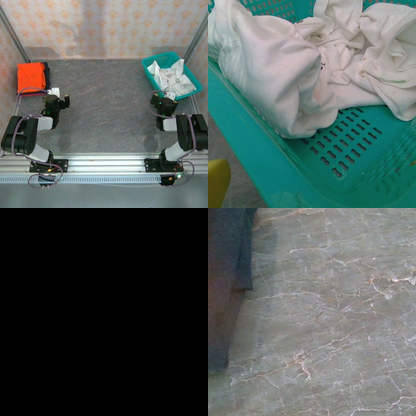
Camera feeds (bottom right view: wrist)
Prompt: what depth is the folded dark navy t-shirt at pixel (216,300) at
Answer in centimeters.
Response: Approximately 18.6 cm.

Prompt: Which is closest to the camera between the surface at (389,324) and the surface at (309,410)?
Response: Looks like the surface at (309,410).

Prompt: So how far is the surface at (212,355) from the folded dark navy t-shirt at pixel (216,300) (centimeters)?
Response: Best guess: 3.2 cm.

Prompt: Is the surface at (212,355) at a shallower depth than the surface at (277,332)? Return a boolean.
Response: True

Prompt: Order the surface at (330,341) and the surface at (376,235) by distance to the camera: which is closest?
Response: That's the surface at (330,341).

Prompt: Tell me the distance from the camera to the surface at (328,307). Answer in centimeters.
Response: The camera is 22.7 cm from the surface at (328,307).

